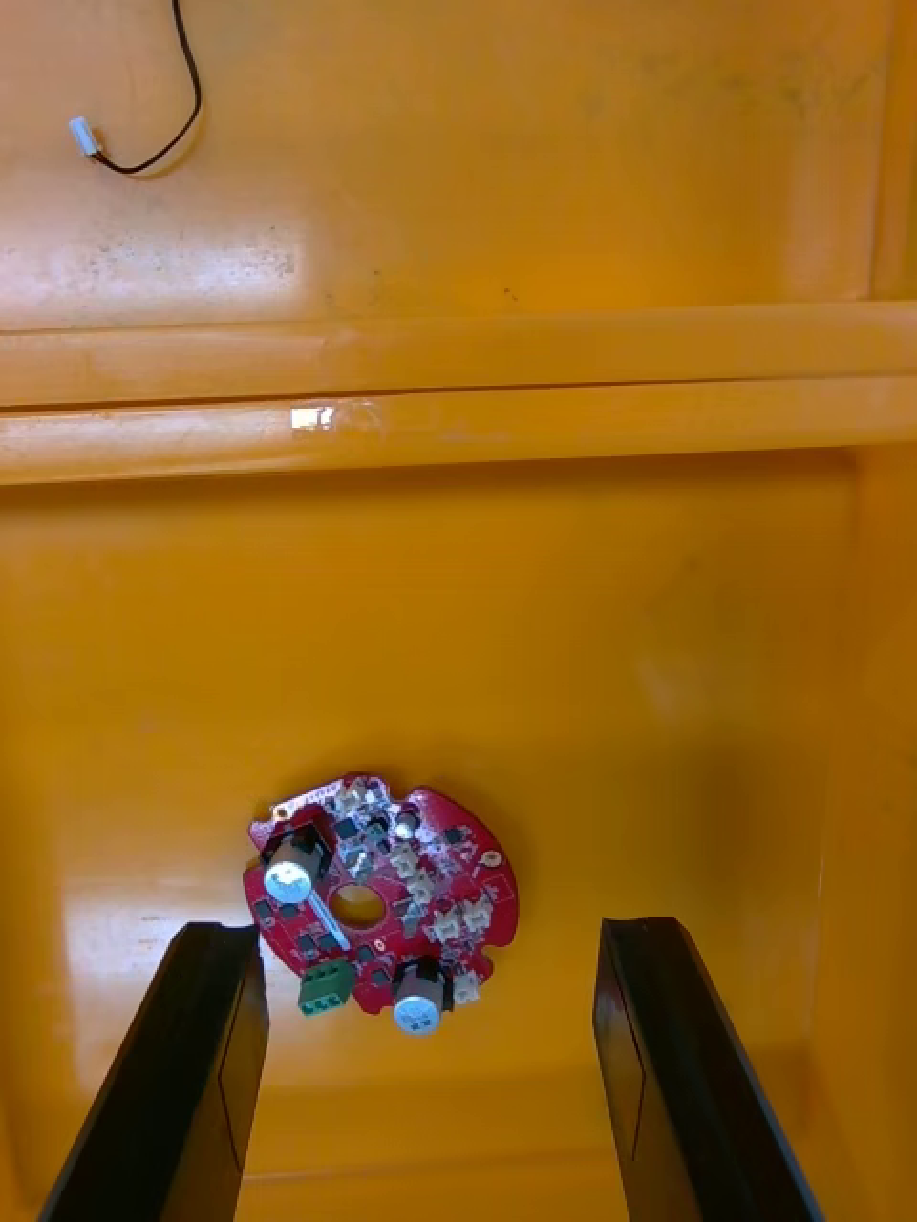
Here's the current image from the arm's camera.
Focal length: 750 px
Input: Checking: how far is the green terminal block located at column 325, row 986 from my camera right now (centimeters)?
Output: 24.9
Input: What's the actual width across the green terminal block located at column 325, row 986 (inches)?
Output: 0.8
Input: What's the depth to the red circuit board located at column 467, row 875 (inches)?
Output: 9.5
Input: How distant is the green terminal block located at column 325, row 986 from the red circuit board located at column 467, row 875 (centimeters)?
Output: 6.2
